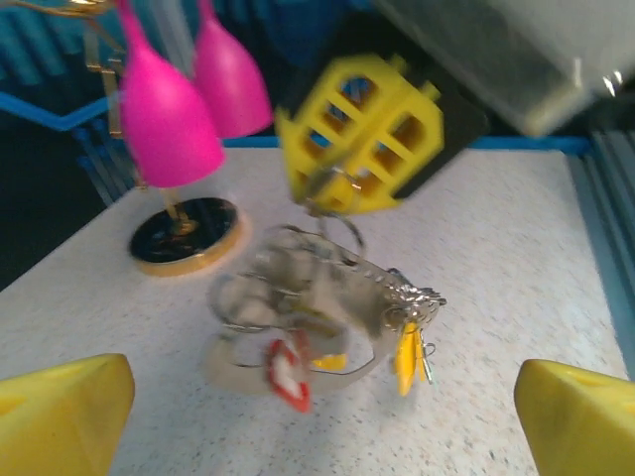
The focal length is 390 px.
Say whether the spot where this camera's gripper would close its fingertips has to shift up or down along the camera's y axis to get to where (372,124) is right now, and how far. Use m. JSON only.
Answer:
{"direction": "up", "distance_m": 0.069}

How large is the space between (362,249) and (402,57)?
34.7 cm

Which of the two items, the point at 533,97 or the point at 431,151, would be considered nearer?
the point at 533,97

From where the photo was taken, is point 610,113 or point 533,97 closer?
point 533,97

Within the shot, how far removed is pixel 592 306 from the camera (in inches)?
13.82

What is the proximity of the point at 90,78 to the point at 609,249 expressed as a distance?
0.751 meters

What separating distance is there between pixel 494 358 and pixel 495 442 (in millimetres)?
72

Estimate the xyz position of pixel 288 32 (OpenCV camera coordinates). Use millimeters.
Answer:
(-51, -360, 674)

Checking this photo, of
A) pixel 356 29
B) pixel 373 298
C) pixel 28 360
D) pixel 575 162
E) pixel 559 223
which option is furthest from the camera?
pixel 575 162

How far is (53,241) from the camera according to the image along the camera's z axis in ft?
1.892

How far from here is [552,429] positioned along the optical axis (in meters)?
0.080

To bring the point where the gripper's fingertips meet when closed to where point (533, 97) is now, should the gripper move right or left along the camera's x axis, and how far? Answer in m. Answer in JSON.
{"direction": "right", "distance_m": 0.027}

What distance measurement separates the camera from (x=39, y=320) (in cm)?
45.5

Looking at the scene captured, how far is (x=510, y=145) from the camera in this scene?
627 millimetres

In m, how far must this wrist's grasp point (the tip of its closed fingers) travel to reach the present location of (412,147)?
0.074

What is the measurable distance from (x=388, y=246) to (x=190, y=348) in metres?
0.249

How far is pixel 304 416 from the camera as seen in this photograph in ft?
1.029

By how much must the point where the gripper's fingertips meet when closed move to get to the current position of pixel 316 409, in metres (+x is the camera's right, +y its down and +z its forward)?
(-0.002, 0.107, 0.224)

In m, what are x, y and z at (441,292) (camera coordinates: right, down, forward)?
(0.127, 0.056, 0.396)

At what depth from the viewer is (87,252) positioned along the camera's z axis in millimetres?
556

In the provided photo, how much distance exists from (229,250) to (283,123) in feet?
1.309

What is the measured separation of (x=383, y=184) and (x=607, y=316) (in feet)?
1.080

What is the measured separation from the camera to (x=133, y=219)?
0.611 m

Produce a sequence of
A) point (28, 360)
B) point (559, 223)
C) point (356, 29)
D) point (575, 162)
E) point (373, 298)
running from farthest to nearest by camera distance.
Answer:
point (575, 162), point (559, 223), point (28, 360), point (373, 298), point (356, 29)

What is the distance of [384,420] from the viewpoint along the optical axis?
300 mm

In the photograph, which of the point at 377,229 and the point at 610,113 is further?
the point at 610,113

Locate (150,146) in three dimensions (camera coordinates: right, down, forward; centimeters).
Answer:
(-14.9, -8.1, 34.3)
